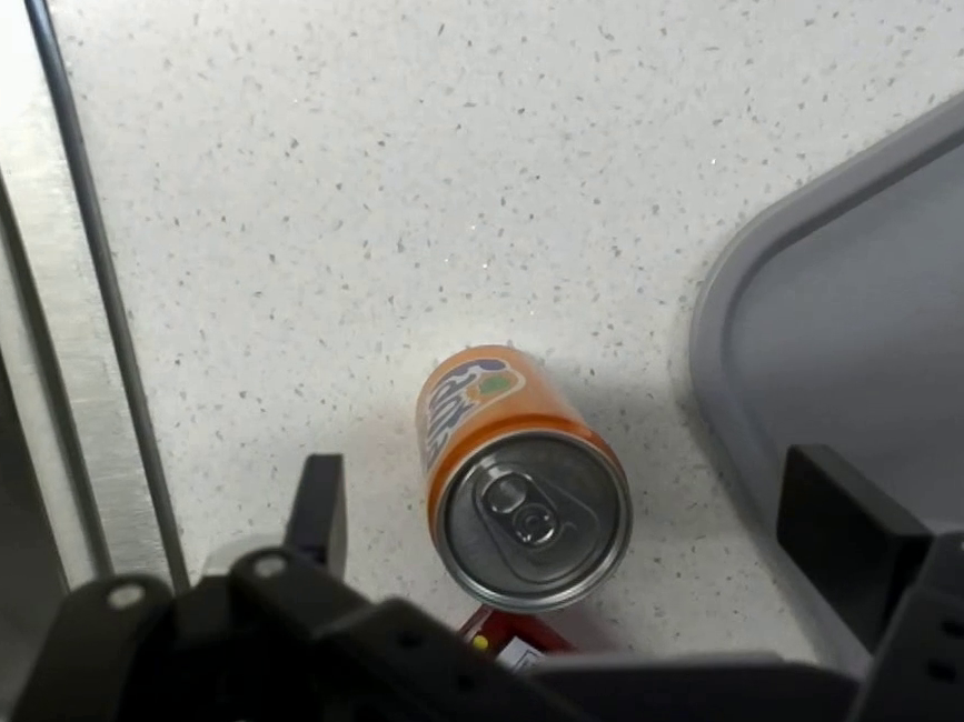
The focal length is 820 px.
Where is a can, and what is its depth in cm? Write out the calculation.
Pixel: (524, 475)
Endpoints: (437, 548), (581, 419)
Apparent size = sqrt((581 - 437)^2 + (548 - 419)^2) = 193 px
Actual size: about 5.4 cm
Depth = focal length * actual size / apparent size = 820 * 5.4 / 193 = 22.9 cm
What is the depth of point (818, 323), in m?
0.316
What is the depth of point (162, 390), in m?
0.318
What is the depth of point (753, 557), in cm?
34.2
